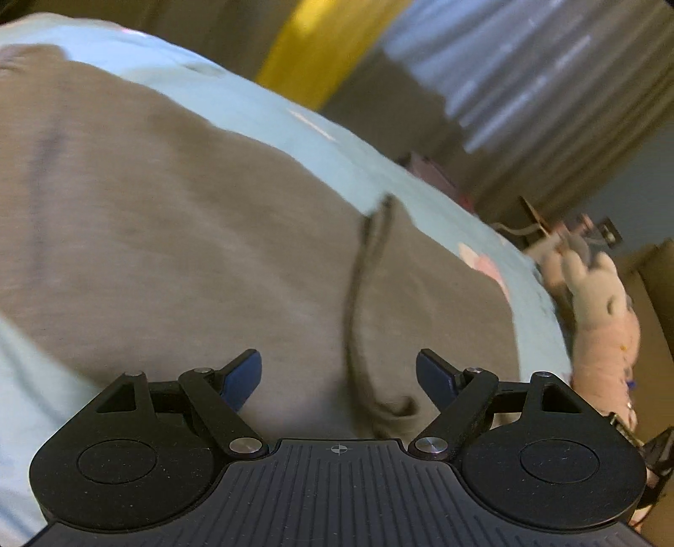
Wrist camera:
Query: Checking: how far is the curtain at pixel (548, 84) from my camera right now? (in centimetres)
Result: 89.3 centimeters.
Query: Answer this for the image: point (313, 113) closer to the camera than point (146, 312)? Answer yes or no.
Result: No.
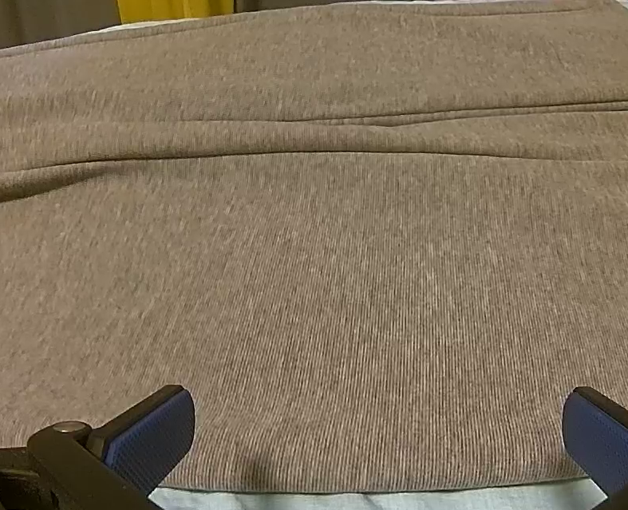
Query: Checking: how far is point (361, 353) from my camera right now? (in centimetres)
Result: 24.0 centimeters.
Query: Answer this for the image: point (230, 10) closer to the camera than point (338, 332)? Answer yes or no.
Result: No.
